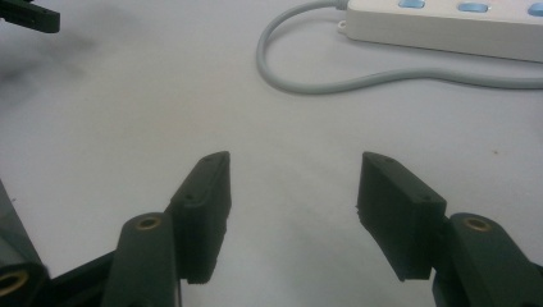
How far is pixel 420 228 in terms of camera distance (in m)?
0.069

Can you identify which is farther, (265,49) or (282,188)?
(265,49)

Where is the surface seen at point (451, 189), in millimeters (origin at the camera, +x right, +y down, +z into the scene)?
(99, 20, 152)

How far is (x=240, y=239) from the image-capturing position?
0.505 ft

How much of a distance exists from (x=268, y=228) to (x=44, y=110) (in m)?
0.243

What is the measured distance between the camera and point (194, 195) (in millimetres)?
72

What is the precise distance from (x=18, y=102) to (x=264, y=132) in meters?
0.252

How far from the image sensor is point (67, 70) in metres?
0.288

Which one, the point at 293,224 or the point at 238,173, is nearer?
the point at 293,224

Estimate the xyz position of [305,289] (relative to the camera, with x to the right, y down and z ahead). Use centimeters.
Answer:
(1.7, 6.6, 13.4)

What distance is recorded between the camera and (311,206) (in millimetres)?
159

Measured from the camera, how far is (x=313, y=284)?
135mm

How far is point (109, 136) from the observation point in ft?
0.722

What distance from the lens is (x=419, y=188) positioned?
2.91 inches

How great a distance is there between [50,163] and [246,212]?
0.543ft

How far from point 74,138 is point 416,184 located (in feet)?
0.818

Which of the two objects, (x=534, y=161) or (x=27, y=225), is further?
(x=27, y=225)

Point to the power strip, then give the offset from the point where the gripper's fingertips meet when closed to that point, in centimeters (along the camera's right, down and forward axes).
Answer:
(448,24), offset (12.2, -10.1, 9.0)
